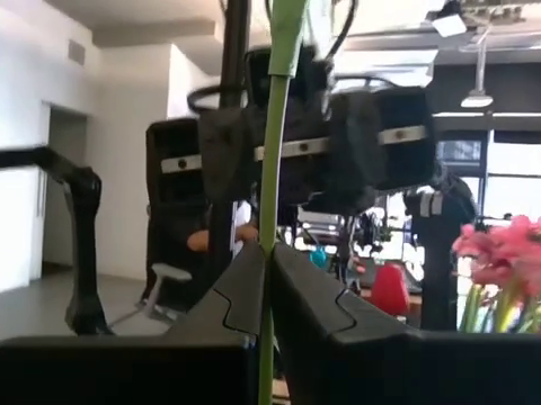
**Question:** Which one is closer to the lens, the surface at 411,25 or the thin green stem at 276,135, in this image?
**Answer:** The thin green stem at 276,135 is closest.

**Question:** What's the depth of the surface at 391,97 in this frame?
**Answer:** That's 23 cm.

